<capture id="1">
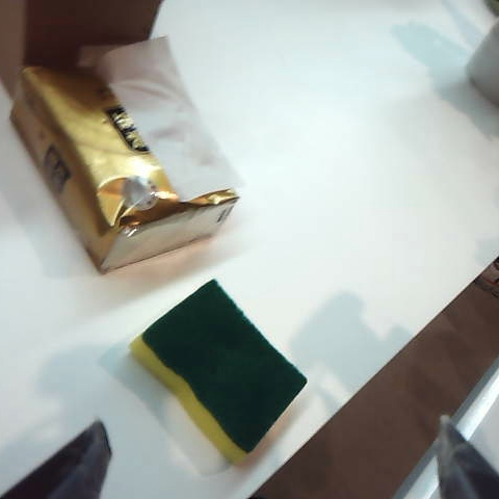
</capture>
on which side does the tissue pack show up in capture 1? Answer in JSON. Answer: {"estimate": "left"}
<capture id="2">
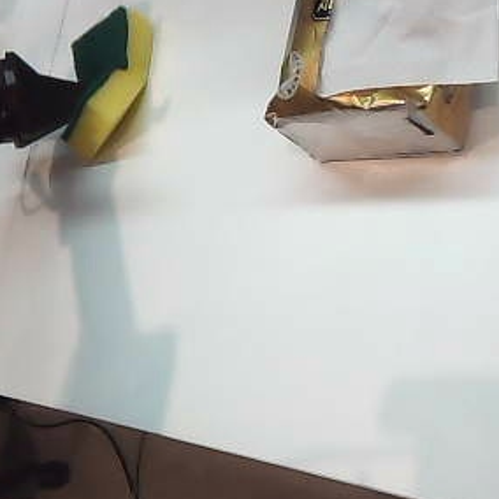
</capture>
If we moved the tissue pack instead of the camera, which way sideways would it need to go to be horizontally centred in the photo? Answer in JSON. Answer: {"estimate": "left"}
